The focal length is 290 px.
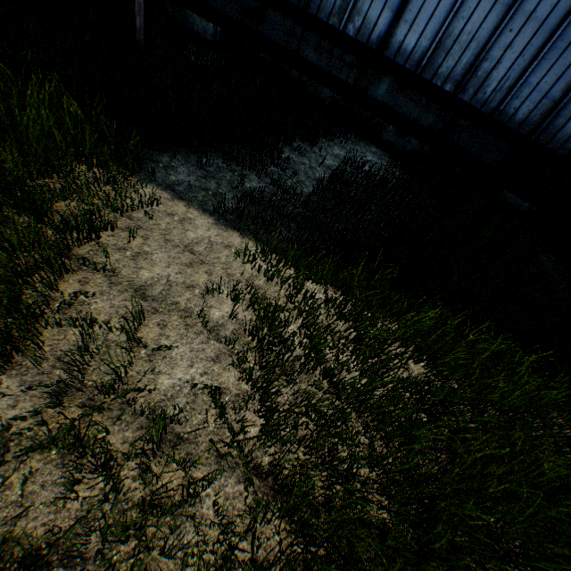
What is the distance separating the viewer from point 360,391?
338cm

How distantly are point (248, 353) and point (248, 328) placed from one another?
0.97 ft

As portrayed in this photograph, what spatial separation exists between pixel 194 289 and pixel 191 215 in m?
1.48

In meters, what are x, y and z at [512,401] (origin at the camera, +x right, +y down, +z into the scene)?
(3.23, 1.66, 4.06)

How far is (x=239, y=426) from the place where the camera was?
2.79 metres

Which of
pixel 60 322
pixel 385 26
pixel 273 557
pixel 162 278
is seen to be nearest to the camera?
pixel 273 557

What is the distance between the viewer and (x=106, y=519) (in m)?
2.11

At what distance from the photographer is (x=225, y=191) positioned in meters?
5.28

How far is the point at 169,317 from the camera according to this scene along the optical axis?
10.9 ft

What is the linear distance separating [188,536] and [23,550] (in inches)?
41.7

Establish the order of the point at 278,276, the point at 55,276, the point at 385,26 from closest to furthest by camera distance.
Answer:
the point at 55,276 < the point at 278,276 < the point at 385,26

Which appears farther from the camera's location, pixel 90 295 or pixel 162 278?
pixel 162 278

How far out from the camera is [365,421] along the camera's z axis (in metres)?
3.22

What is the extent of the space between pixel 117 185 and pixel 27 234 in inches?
64.0

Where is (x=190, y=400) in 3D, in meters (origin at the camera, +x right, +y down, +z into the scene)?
(-0.95, 1.14, 2.85)

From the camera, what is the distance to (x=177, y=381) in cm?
291

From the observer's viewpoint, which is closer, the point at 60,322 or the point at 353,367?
the point at 60,322

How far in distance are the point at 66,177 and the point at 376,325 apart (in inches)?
188

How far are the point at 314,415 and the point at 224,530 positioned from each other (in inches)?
47.1

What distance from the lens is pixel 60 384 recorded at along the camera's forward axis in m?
2.54

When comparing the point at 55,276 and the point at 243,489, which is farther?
the point at 55,276

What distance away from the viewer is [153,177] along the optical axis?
471 cm

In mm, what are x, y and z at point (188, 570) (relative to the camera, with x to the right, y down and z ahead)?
(-679, 2001, 2004)
